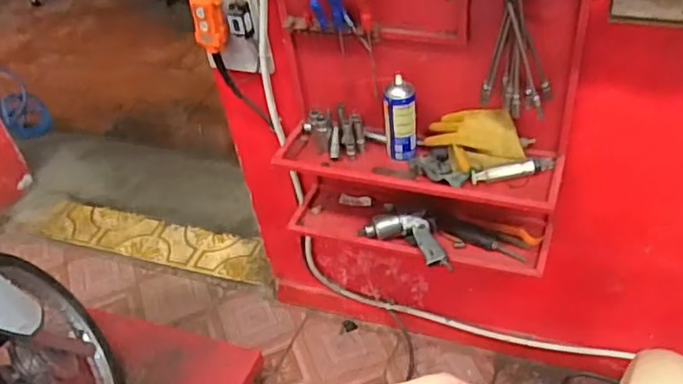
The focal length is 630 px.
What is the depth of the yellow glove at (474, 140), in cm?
125.9
